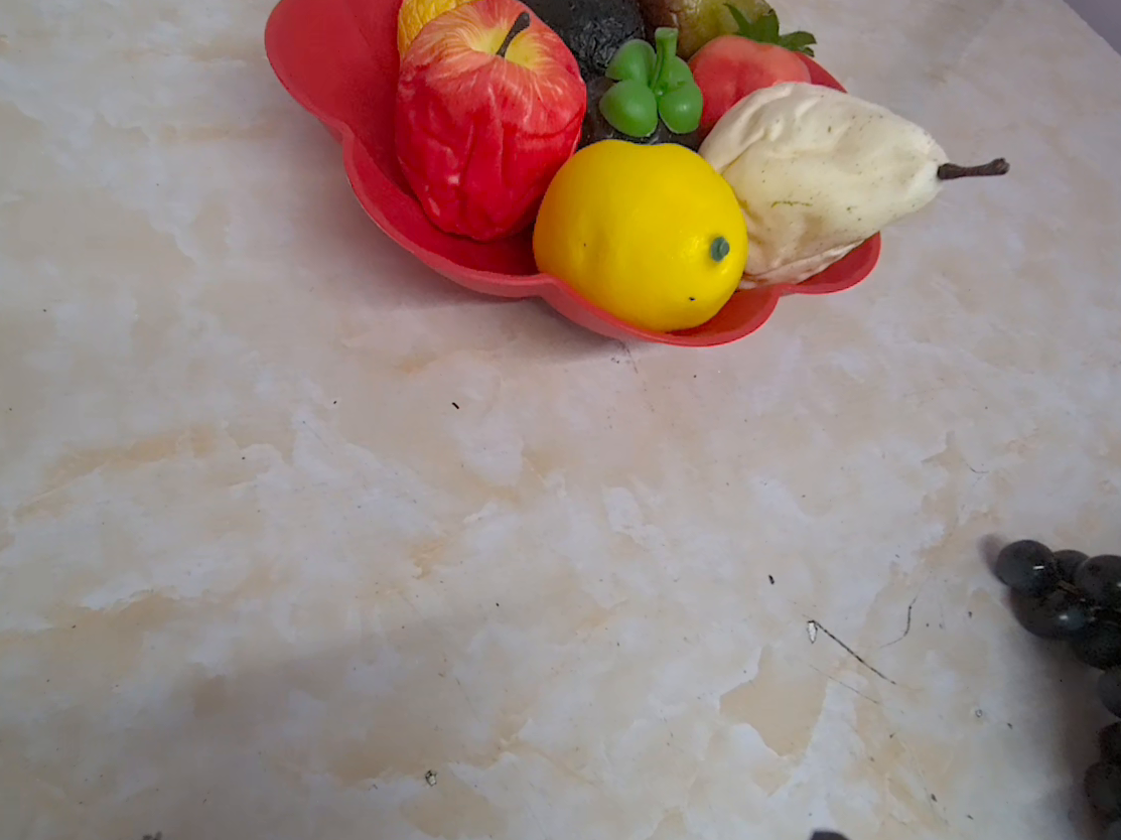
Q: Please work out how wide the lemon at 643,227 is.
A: 3 inches
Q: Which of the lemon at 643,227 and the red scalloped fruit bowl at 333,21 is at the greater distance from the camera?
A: the red scalloped fruit bowl
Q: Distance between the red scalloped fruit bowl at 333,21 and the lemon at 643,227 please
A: 6 inches
